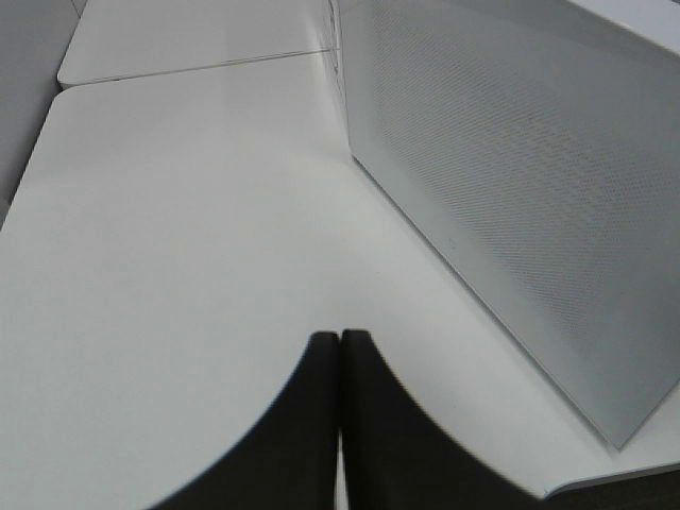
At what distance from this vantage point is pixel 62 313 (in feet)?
1.489

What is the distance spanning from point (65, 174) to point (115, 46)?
0.929 ft

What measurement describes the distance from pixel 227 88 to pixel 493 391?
0.488 meters

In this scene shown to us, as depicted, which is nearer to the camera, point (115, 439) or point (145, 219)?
point (115, 439)

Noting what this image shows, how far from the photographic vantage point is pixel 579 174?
0.267m

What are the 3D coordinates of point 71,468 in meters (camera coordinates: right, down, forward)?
(-0.183, 0.162, 0.364)

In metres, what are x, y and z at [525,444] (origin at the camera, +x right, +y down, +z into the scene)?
(0.123, 0.140, 0.348)

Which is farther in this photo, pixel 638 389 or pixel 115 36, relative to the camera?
pixel 115 36

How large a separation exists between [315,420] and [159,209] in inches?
19.19

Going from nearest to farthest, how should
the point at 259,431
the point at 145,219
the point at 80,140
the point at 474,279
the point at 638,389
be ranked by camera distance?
the point at 259,431
the point at 638,389
the point at 474,279
the point at 145,219
the point at 80,140

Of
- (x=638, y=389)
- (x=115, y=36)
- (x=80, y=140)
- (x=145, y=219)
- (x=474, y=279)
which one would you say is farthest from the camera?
(x=115, y=36)

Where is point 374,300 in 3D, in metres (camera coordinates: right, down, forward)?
(0.030, 0.057, 0.434)

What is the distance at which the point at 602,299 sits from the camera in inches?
11.36

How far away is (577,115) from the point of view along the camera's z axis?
253 mm

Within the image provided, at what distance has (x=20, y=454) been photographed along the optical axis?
0.373m

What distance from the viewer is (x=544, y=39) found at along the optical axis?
0.253m

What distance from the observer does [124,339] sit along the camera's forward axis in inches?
16.96

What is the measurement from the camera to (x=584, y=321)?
0.311 meters

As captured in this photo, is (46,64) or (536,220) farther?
(46,64)

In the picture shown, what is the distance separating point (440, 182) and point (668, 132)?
198 mm

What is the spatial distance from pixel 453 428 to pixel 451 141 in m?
0.197

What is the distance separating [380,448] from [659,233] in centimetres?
21.7

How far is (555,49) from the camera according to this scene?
9.82 inches
